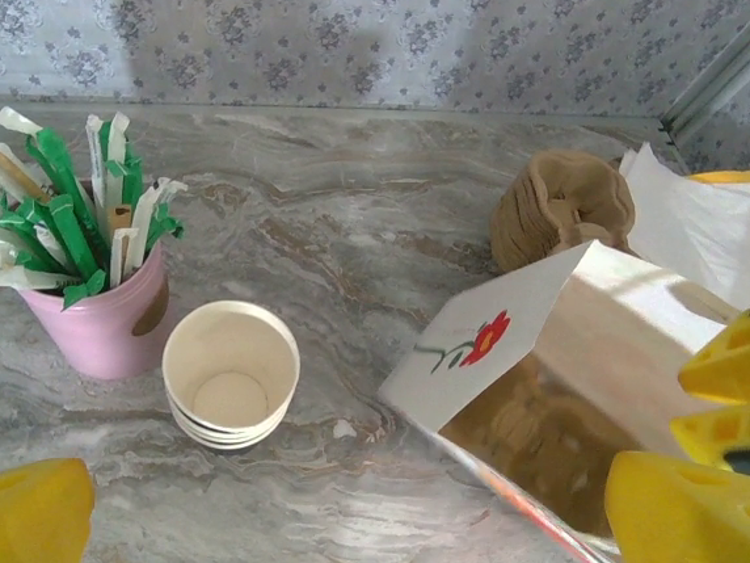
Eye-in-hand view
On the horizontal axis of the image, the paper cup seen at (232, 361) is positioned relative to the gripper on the left.
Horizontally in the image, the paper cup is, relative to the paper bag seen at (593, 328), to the left.
